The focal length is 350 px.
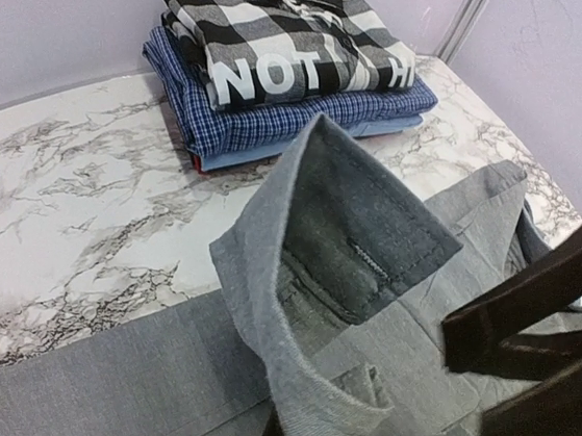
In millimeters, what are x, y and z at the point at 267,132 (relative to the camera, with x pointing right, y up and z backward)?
(-21, 73, -294)

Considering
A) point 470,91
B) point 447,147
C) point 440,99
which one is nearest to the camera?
point 447,147

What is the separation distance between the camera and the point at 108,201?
0.293m

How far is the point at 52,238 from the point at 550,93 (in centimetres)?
76.4

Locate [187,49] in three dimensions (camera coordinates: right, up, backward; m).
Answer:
(-0.090, 0.144, -0.270)

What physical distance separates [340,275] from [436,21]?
0.688 meters

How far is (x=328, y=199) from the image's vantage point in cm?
9.8

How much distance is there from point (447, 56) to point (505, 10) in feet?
0.572

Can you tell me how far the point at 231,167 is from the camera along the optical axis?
13.57 inches

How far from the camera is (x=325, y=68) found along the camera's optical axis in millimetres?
297

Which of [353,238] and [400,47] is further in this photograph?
[400,47]

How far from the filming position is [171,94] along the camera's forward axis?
31.3cm

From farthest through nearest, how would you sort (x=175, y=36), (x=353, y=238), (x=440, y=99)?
(x=440, y=99) → (x=175, y=36) → (x=353, y=238)

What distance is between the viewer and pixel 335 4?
1.192 feet

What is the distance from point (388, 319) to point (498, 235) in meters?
0.159

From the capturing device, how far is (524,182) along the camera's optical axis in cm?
35.1

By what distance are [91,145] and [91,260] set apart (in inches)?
5.35

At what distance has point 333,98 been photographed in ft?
1.045

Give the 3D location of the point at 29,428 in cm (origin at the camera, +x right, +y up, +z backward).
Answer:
(-19.0, -15.0, -17.3)

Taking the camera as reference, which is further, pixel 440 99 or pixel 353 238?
pixel 440 99

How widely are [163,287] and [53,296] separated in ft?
0.312

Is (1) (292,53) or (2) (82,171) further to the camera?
(2) (82,171)

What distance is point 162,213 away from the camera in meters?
0.299
